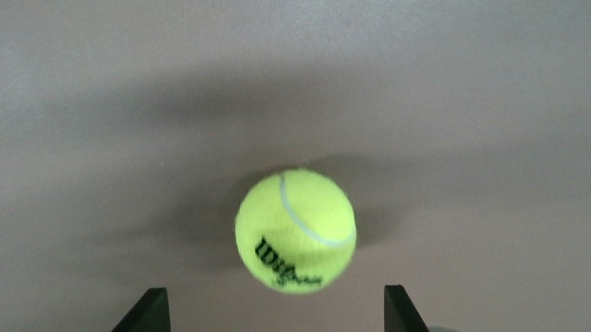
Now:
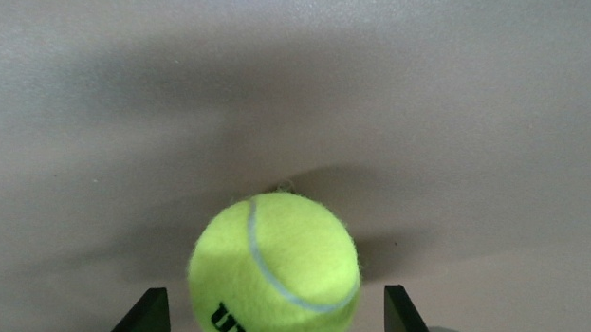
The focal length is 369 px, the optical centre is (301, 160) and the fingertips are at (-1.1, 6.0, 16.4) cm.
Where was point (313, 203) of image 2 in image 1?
[324, 176]
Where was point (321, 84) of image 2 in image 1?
[328, 95]
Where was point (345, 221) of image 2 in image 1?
[345, 191]
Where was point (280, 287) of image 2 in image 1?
[303, 226]
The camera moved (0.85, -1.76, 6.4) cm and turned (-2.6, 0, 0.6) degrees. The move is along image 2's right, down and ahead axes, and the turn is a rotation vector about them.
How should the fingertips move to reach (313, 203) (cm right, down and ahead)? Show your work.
Same point in image 1: (324, 176)
Lens distortion: small
Without the rotation = (324, 176) rotated by (2.6, 0, -0.6) degrees = (324, 159)
Shift in y = 159 - 203 = -44 px
Pixels from centre = 159 - 160 = -1 px
Depth = (focal length · move down - pixels from centre · move ahead) / shift = (369 · (-1.76) - (-1) · 6.4) / (-44) = (-649.44 - (-6.4)) / (-44) = -643.04 / (-44) = 14.6 cm
Right of the camera = (x - centre x) · depth / focal length = (313 - 301) · 14.6 / 369 = 0.5 cm
Down from the camera = (y - centre y) · depth / focal length = (203 - 160) · 14.6 / 369 = 1.7 cm
Offset = (right, down, depth) - fingertips = (0.5, 1.7, 14.6) - (-1.1, 6.0, 16.4) = (1.6, -4.3, -1.8) cm
Between the fingers? no
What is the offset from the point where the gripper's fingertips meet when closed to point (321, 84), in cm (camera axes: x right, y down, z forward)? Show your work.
Same point in image 1: (328, 95)
Lens distortion: small
Without the rotation = (328, 95) rotated by (2.6, 0, -0.6) degrees = (327, 77)
Shift in y = 77 - 84 = -7 px, too small to triangulate
Estimated depth ≈ 15.4 cm
Right of the camera = (x - centre x) · depth / focal length = (321 - 301) · 15.4 / 369 = 0.8 cm
Down from the camera = (y - centre y) · depth / focal length = (84 - 160) · 15.4 / 369 = -3.2 cm
Offset = (right, down, depth) - fingertips = (0.8, -3.2, 15.4) - (-1.1, 6.0, 16.4) = (1.9, -9.2, -1.0) cm
Between the fingers? no
